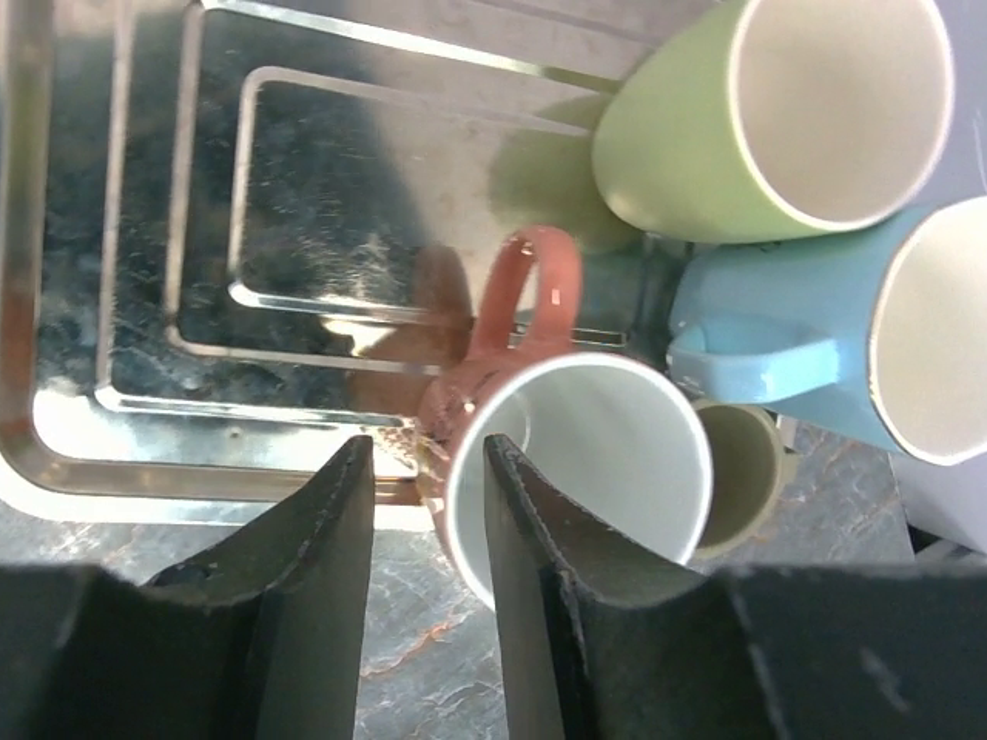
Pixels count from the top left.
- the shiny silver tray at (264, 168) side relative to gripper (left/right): left
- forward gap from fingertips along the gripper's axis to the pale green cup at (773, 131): 0.147 m
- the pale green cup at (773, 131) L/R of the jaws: right
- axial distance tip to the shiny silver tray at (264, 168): 0.138 m
